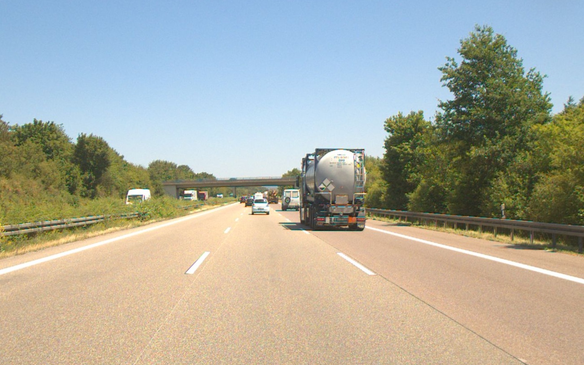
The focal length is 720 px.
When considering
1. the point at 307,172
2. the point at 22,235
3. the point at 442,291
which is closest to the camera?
the point at 442,291

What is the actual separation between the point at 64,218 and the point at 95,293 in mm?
17326

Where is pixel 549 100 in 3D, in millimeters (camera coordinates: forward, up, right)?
(41901, 4454, 14646)

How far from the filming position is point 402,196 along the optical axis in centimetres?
6300

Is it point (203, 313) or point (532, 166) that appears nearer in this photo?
point (203, 313)

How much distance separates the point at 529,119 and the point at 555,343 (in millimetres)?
34986

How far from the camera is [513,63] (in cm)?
4283

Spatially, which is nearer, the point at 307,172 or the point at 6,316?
the point at 6,316

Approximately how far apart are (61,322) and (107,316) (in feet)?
1.89

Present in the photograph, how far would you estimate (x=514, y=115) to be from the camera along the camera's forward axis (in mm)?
40818

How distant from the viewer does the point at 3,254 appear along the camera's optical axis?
749 inches

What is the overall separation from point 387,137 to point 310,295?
5635cm

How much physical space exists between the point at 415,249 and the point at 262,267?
7.80 m

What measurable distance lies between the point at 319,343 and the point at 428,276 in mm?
7145

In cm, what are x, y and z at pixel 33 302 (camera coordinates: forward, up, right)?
(1046, -168, -379)

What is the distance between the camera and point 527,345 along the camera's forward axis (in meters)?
7.71

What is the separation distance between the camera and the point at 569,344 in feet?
25.5

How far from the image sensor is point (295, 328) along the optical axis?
8604mm

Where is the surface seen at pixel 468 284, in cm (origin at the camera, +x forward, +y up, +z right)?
(1299, -174, 314)

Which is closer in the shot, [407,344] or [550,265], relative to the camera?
[407,344]

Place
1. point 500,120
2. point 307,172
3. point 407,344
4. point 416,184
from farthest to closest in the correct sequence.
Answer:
point 416,184 > point 307,172 > point 500,120 > point 407,344

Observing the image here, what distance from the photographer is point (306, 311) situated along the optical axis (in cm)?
988

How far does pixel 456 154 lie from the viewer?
43.3m
